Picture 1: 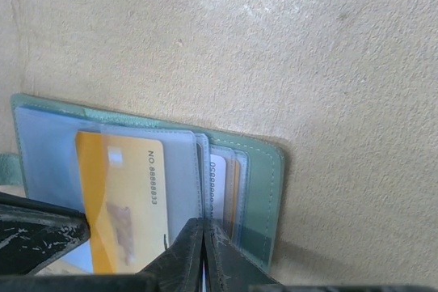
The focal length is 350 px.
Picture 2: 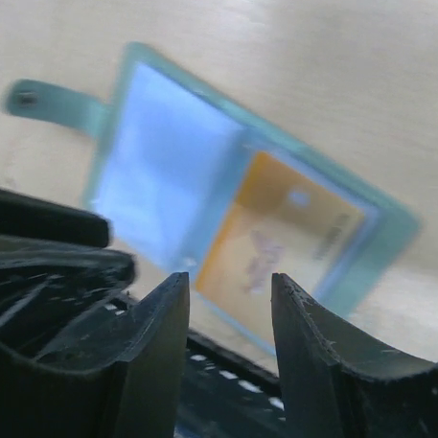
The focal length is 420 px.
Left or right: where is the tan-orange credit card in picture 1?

left

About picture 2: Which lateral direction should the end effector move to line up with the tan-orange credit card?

right

